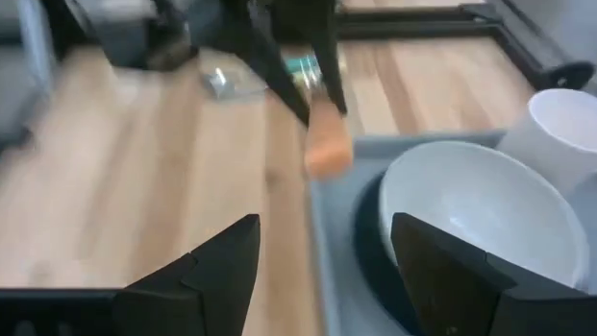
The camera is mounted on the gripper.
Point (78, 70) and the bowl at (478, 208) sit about 0.605 meters from each other.
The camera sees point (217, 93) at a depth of 0.467 meters.
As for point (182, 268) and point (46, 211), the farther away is point (46, 211).
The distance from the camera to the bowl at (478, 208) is 0.304 meters.
